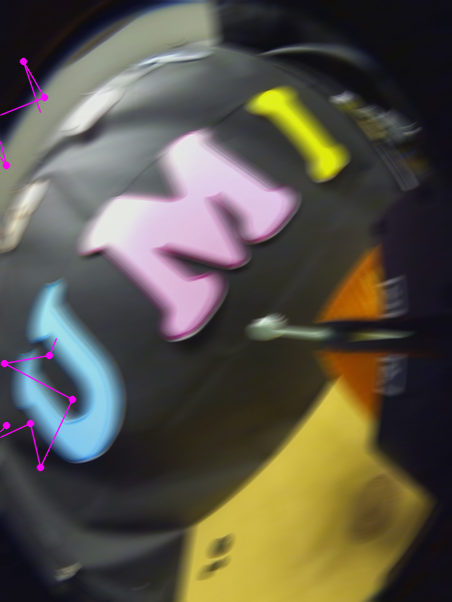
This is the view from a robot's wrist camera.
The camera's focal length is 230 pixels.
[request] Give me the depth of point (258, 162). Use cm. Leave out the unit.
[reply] 38.5
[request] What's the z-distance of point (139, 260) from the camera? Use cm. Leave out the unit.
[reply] 33.2
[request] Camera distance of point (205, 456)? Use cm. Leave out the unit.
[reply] 34.1
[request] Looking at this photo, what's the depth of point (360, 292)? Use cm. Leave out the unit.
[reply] 9.0
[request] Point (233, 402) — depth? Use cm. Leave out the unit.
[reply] 34.8
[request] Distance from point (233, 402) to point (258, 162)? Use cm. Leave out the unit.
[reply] 46.2
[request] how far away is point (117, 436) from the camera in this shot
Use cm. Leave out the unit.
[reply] 29.8
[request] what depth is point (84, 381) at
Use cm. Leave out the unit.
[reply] 29.2
